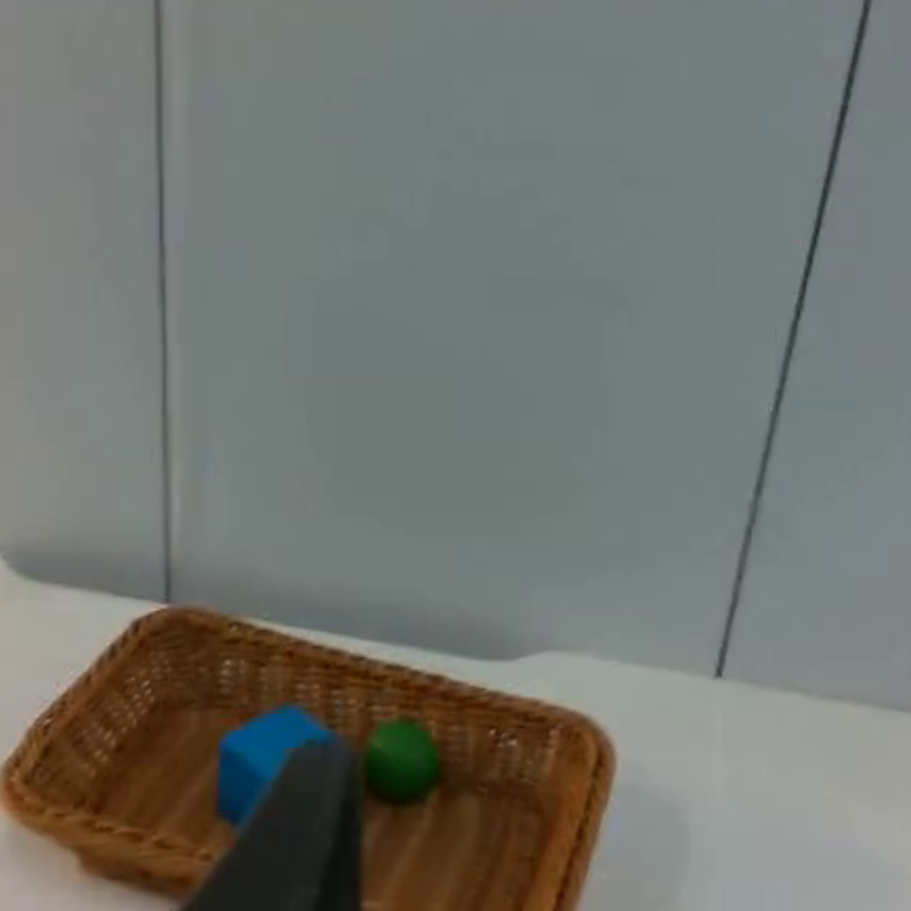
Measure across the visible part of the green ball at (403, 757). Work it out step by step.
Physical span ~ 4.5 cm
Endpoints: (403, 721), (403, 802)
Span in the image = 802 - 721 = 81 px
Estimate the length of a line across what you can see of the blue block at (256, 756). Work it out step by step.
Physical span ~ 6.0 cm
Endpoints: (219, 791), (302, 715)
Span in the image = sqrt((302 - 219)**2 + (791 - 715)**2) = 113 px
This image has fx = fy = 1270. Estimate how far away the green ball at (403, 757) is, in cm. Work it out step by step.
Distance = focal length * physical span / span in the image = 1270 * 4.5 / 81 = 70.6 cm
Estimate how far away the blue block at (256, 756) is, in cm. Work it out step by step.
Distance = focal length * physical span / span in the image = 1270 * 6.0 / 113 = 67.4 cm
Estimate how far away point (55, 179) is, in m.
0.825
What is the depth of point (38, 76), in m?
0.796
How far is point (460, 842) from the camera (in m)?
0.707
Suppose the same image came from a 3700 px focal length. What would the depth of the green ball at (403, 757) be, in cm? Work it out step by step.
Distance = focal length * physical span / span in the image = 3700 * 4.5 / 81 = 205.6 cm
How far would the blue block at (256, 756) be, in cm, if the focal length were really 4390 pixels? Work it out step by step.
Distance = focal length * physical span / span in the image = 4390 * 6.0 / 113 = 233.1 cm
